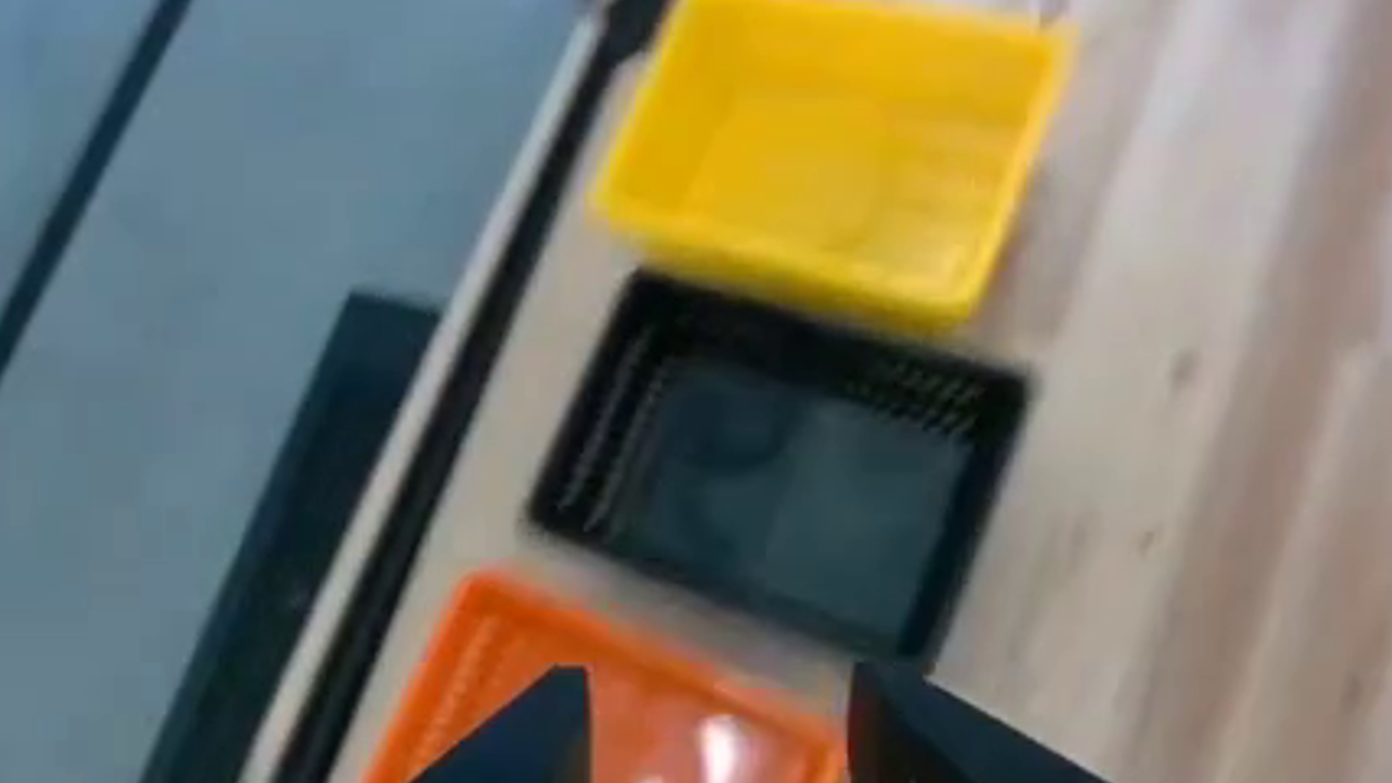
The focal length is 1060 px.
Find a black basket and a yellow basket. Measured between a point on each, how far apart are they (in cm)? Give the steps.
Black basket: at (780, 451), depth ≈ 43.4 cm
Yellow basket: at (823, 154), depth ≈ 46.5 cm
Difference in the image plane ≈ 13.5 cm
Depth difference = 46.5 - 43.4 = 3.1 cm
Straight-line distance = √(difference in the image plane² + depth difference²) = √(13.5² + 3.1²) = 13.9 cm
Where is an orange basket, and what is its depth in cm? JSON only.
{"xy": [715, 778], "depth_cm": 41.1}
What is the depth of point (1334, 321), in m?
0.442
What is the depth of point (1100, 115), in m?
0.494
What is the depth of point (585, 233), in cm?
51.2
